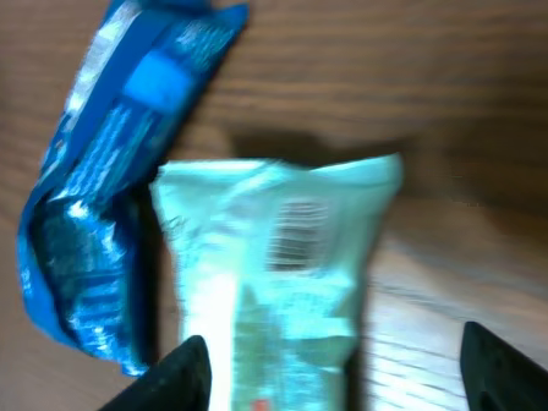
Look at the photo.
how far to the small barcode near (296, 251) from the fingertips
0.035 meters.
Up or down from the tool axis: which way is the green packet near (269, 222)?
Up.
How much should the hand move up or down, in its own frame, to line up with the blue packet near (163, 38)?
Up by 0.071 meters.
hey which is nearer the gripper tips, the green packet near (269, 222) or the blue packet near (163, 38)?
The green packet.
